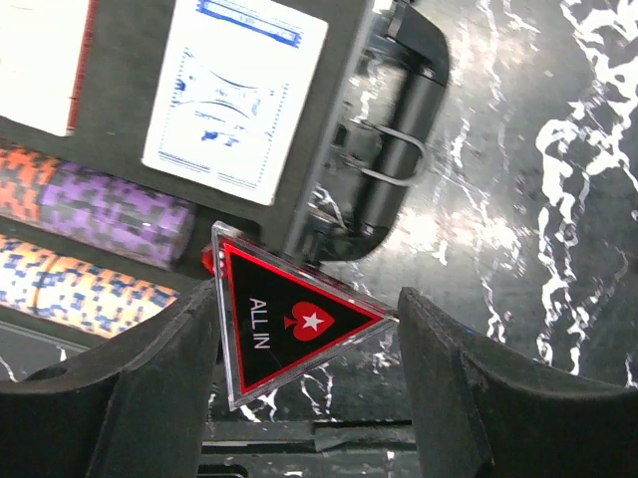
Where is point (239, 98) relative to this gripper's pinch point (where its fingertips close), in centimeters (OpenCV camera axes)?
(-3.4, -8.6, 5.5)

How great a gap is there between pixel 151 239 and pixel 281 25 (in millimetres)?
119

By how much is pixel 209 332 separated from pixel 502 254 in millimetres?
222

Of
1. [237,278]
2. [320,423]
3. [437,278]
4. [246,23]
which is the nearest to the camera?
[237,278]

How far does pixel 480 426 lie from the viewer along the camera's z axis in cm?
7.5

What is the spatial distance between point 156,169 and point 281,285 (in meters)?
0.114

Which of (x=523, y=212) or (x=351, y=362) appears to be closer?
(x=523, y=212)

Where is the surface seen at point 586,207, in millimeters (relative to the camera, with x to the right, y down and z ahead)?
(173, -20, 278)

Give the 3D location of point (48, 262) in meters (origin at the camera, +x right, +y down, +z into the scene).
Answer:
(-0.144, 0.012, 0.226)

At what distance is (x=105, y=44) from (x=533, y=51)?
23.4 centimetres

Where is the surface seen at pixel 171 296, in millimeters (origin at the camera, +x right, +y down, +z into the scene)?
(-80, 31, 234)

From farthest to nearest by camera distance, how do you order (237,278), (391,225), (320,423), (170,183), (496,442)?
(320,423)
(391,225)
(170,183)
(237,278)
(496,442)

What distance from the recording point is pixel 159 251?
214 millimetres

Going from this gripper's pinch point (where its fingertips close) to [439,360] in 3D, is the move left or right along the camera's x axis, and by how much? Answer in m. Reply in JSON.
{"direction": "right", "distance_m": 0.031}

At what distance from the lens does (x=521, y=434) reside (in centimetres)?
6.0

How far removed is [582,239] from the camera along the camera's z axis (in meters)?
0.284

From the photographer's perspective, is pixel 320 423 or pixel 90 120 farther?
pixel 320 423

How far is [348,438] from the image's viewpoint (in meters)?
0.331

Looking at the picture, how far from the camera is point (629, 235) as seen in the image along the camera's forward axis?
283 mm

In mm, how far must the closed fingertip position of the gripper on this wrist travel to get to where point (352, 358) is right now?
174

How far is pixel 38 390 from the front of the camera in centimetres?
5.3

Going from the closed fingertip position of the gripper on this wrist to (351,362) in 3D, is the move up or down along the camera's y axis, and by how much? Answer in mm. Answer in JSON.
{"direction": "down", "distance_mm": 70}

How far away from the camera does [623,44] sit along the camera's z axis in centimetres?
25.2

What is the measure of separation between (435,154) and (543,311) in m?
0.135

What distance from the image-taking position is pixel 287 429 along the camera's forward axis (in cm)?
33.3

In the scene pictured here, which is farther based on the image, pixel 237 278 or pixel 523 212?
pixel 523 212

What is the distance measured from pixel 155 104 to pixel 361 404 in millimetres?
245
